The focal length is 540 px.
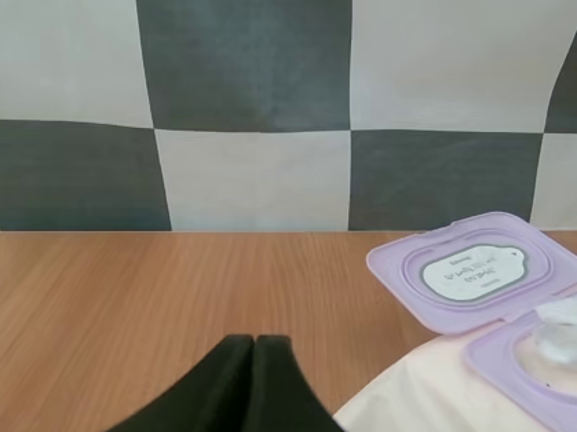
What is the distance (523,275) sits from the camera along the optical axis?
27.7 centimetres

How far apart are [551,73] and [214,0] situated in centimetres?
24.8

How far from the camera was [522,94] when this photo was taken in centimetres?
39.1

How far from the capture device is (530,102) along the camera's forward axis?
1.293 feet

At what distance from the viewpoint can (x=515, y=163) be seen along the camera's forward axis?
16.51 inches

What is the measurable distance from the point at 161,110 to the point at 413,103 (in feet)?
0.634

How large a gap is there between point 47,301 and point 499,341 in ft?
1.010

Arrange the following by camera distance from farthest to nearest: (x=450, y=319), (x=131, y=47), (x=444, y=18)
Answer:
(x=131, y=47)
(x=444, y=18)
(x=450, y=319)

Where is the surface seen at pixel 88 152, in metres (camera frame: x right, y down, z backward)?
(-0.161, -0.052, -0.439)

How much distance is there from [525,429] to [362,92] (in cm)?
27.2

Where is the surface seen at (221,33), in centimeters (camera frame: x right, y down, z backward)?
(-4.8, -13.1, -38.8)

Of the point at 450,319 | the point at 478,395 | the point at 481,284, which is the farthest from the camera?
the point at 481,284

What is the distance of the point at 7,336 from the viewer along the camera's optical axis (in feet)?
1.170

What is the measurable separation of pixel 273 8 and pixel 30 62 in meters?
0.187

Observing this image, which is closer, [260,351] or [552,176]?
[260,351]

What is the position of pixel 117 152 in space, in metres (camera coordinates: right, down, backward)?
(-0.137, -0.052, -0.437)

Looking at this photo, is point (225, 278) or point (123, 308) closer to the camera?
point (123, 308)

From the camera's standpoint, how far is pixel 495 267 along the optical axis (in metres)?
0.283

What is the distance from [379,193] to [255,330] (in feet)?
0.516

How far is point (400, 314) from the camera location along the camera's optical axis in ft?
1.196

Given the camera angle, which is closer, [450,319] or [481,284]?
[450,319]

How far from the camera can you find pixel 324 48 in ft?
1.275

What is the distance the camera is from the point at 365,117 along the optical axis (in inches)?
16.19
